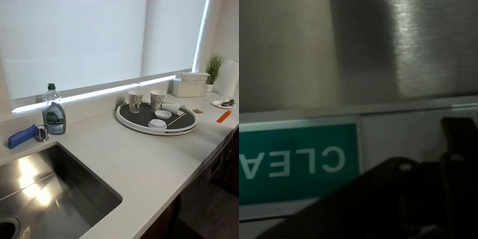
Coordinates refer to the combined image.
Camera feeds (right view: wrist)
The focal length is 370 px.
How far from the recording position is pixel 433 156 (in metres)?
0.177

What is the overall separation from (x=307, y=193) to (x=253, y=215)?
2.4 centimetres

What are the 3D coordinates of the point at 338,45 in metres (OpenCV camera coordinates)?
(-0.011, -0.042, 0.210)

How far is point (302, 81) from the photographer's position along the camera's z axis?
0.653 feet

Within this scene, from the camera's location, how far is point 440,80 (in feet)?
0.653

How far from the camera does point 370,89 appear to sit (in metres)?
0.196

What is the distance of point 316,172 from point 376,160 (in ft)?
0.092

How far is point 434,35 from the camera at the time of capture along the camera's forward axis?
21.4 centimetres

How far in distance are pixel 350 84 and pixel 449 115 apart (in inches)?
2.15

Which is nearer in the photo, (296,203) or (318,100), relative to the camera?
(296,203)

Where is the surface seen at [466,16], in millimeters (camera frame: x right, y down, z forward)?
(67, -64, 221)

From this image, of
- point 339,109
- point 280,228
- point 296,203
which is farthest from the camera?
point 339,109

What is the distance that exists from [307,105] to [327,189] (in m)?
0.046

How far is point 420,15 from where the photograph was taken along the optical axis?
0.727 ft

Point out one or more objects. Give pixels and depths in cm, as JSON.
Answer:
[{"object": "CLEAN sign", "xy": [331, 138], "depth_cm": 18.2}]

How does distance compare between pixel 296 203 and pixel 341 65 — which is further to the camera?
pixel 341 65

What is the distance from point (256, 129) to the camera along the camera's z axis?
184mm

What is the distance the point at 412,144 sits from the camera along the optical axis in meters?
0.180
